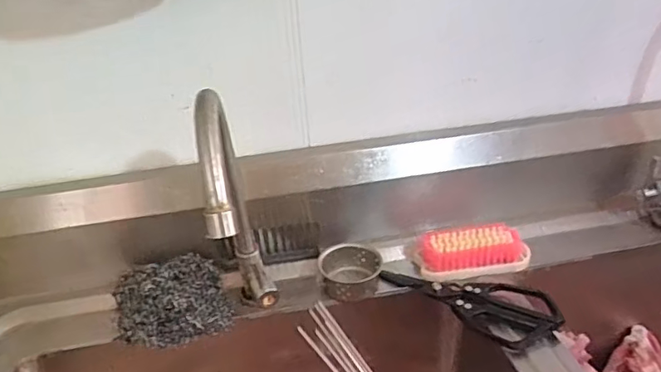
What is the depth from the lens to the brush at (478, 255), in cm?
66.7
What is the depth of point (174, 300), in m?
0.577
